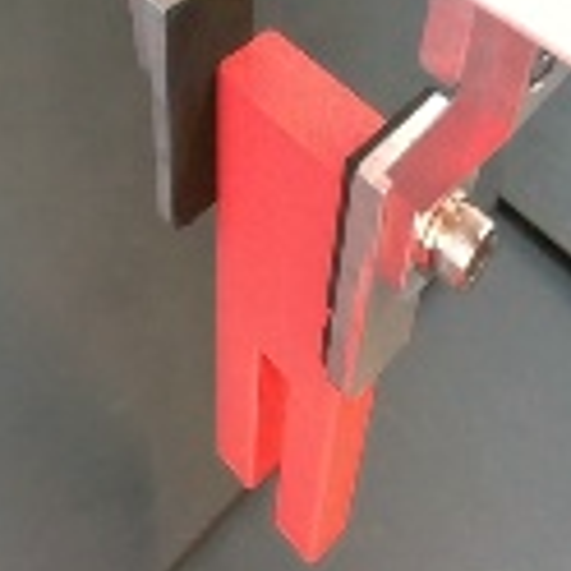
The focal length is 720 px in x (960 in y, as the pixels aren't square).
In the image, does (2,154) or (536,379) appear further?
(536,379)

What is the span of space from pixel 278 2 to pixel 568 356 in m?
0.172

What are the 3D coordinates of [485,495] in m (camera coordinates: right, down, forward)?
(0.080, 0.064, 0.291)

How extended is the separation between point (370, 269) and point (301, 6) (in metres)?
0.187

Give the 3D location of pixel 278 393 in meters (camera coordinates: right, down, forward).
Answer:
(-0.002, 0.022, 0.189)

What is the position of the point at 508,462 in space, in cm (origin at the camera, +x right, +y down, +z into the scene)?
(9.2, 5.5, 30.0)

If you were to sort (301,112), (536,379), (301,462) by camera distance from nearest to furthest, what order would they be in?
(301,112) < (301,462) < (536,379)

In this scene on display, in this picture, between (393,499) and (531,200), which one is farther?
(531,200)

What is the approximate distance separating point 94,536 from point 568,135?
0.254 meters

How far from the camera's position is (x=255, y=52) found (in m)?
0.148

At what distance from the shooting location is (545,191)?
1.171ft

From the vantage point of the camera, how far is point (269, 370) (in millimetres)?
180

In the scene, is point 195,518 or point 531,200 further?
point 531,200

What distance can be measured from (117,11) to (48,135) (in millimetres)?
40

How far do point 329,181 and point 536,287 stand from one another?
0.241 metres

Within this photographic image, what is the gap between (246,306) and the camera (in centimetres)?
16.8

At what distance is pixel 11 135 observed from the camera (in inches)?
8.77

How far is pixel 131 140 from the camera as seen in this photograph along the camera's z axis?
0.247m

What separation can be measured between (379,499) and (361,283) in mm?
181

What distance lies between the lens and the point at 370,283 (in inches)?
4.64

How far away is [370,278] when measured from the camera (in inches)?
4.63

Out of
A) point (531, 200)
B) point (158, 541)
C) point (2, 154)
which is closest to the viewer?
point (2, 154)

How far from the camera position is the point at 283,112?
0.140 m
